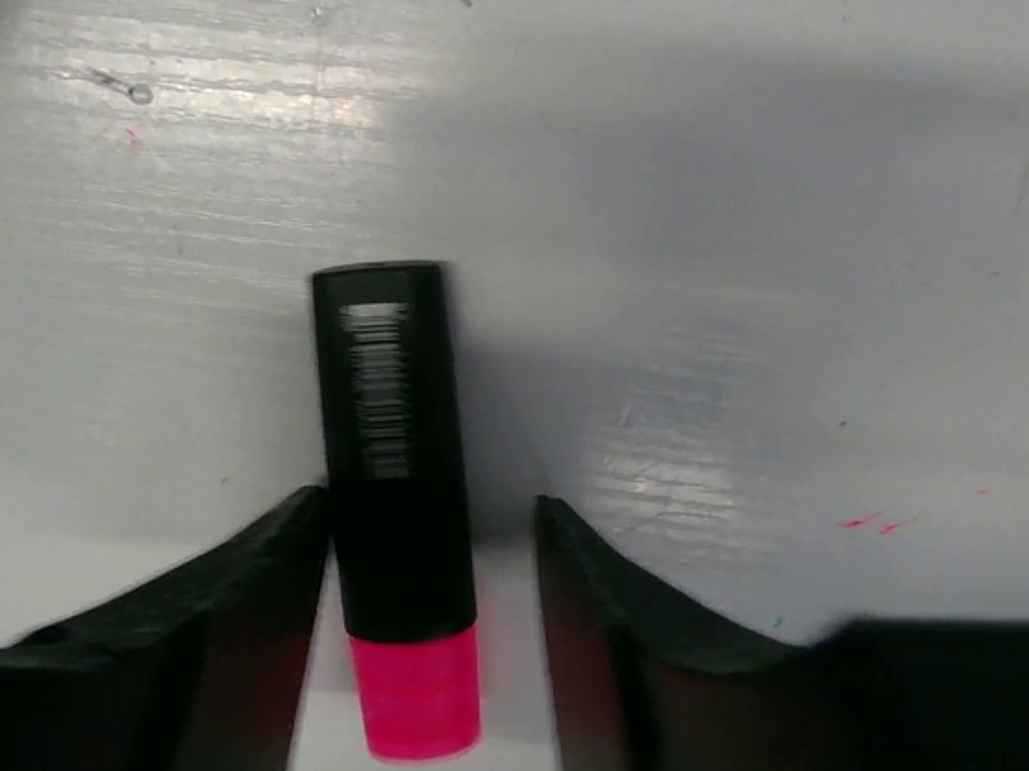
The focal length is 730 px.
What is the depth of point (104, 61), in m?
0.122
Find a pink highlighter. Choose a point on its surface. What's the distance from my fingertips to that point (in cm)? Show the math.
Where the fingertips would meet: pixel (427, 509), depth: about 14.9 cm
Pink highlighter: pixel (380, 315), depth: about 12.7 cm
Ahead = object depth - fingertip depth = 12.7 - 14.9 = -2.2 cm
Right of the fingertips: about -0.7 cm
Down from the fingertips: about -3.6 cm
Total distance = sqrt(ahead^2 + right^2 + down^2) = sqrt((-2.2)^2 + (-0.7)^2 + (-3.6)^2) = 4.3 cm
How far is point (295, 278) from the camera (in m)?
0.135
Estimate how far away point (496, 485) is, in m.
0.149
